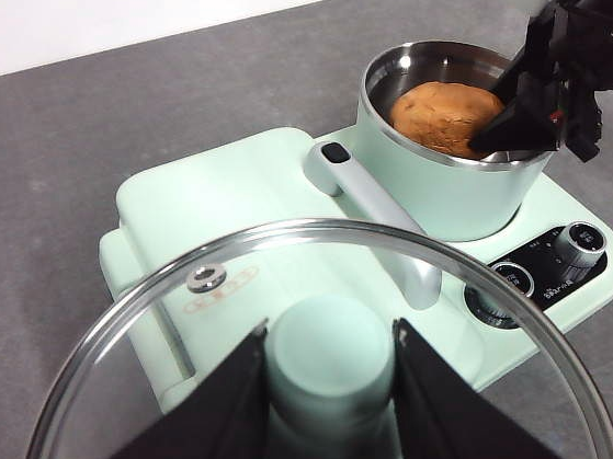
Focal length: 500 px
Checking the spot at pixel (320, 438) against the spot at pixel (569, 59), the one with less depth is the spot at pixel (320, 438).
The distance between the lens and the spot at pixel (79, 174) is 50.0 centimetres.
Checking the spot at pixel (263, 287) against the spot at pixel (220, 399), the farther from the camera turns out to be the spot at pixel (263, 287).
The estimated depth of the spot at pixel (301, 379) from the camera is 10.4 centimetres.
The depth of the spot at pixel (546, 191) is 43.9 centimetres.
